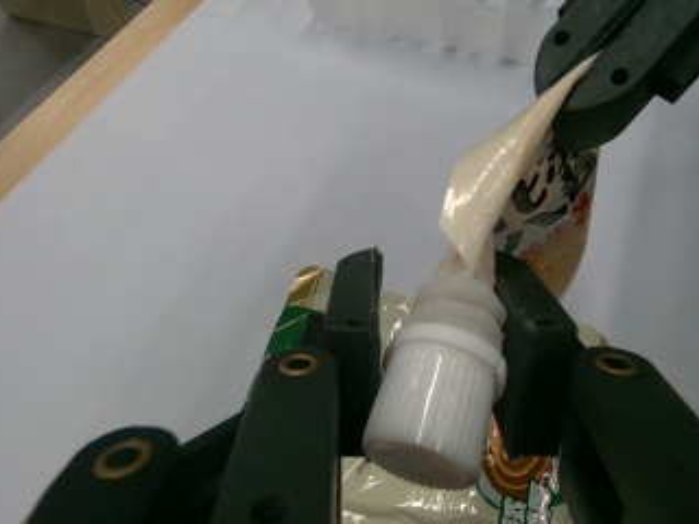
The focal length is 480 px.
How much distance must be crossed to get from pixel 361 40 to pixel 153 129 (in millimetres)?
189

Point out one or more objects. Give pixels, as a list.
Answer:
- cream spout pouch [510, 186]

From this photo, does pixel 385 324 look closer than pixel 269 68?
Yes

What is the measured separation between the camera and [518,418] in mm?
70

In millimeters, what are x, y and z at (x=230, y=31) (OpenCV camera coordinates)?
(-109, -213, 444)

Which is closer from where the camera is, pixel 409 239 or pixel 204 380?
pixel 204 380

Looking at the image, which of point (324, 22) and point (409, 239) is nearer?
point (409, 239)

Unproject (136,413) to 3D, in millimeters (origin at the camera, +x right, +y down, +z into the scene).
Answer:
(-117, 84, 268)

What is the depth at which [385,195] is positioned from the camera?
1.045ft

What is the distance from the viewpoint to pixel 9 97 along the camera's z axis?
1.52 m

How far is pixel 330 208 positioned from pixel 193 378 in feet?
0.44

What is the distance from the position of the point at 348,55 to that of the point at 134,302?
0.848ft

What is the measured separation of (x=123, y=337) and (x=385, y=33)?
1.023 feet

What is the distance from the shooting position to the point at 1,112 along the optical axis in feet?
4.87

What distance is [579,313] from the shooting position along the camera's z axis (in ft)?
0.84

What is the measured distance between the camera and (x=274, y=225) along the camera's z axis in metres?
0.32

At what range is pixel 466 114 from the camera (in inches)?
13.59

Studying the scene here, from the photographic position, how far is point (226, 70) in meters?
0.41
